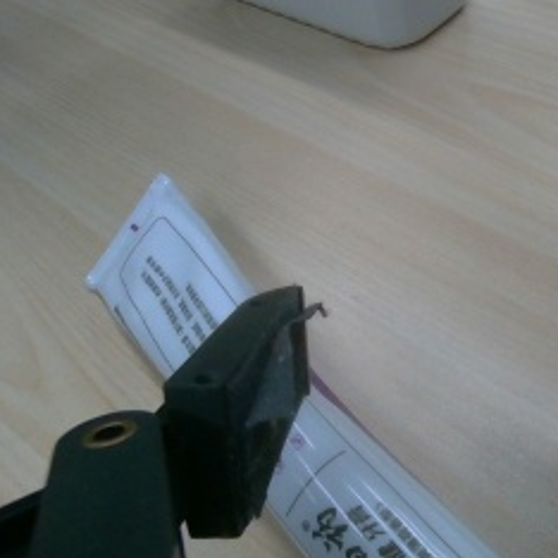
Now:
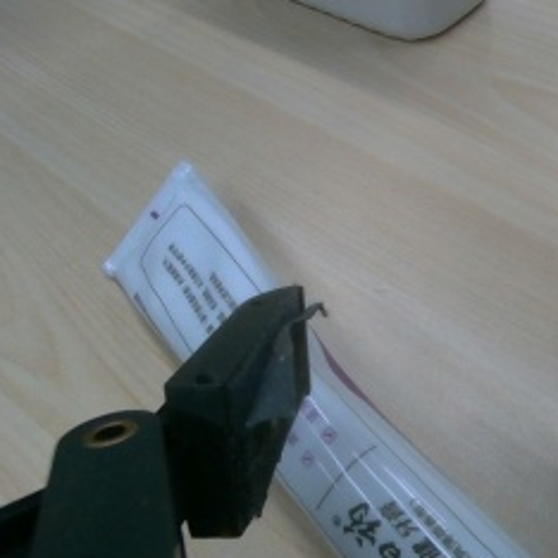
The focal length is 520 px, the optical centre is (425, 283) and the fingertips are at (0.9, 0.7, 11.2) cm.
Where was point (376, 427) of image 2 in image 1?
[346, 432]
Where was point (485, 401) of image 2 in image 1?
[460, 404]
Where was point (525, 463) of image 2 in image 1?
[499, 464]
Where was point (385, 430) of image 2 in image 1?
[356, 435]
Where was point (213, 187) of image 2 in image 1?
[192, 198]
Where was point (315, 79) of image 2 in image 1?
[296, 90]
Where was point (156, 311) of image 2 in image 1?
[135, 323]
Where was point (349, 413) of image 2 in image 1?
[319, 419]
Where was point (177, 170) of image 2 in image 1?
[156, 183]
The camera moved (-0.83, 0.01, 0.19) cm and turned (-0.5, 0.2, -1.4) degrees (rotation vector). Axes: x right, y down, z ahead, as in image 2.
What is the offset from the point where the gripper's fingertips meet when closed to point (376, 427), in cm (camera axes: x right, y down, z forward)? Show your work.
Match in image 1: (346, 432)
Lens distortion: small
With the camera's turn undone = (346, 432) rotated by (0.5, -0.2, 1.4) degrees = (341, 425)
Shift in x = 341 - 376 = -35 px
Pixels from centre = 341 - 425 = -84 px
Depth = (focal length · move right - pixels from centre · move ahead) / shift = (520 · (-0.83) - (-84) · 0.19) / (-35) = (-431.6 - (-15.96)) / (-35) = -415.64 / (-35) = 11.9 cm
Right of the camera = (x - centre x) · depth / focal length = (376 - 425) · 11.9 / 520 = -1.1 cm
Down from the camera = (y - centre y) · depth / focal length = (427 - 283) · 11.9 / 520 = 3.3 cm
From the fingertips = (right, down, depth) - fingertips = (-1.1, 3.3, 11.9) - (0.9, 0.7, 11.2) = (-2.0, 2.6, 0.7) cm
Between the fingers? no
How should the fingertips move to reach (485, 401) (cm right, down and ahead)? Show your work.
Match in image 1: (460, 404)
Lens distortion: small
With the camera's turn undone = (460, 404) rotated by (0.5, -0.2, 1.4) degrees = (455, 400)
Shift in x = 455 - 485 = -30 px
Pixels from centre = 455 - 425 = 30 px
Depth = (focal length · move right - pixels from centre · move ahead) / shift = (520 · (-0.83) - 30 · 0.19) / (-30) = (-431.6 - 5.7) / (-30) = -437.3 / (-30) = 14.6 cm
Right of the camera = (x - centre x) · depth / focal length = (485 - 425) · 14.6 / 520 = 1.7 cm
Down from the camera = (y - centre y) · depth / focal length = (401 - 283) · 14.6 / 520 = 3.3 cm
From the fingertips = (right, down, depth) - fingertips = (1.7, 3.3, 14.6) - (0.9, 0.7, 11.2) = (0.8, 2.6, 3.4) cm
Between the fingers? no
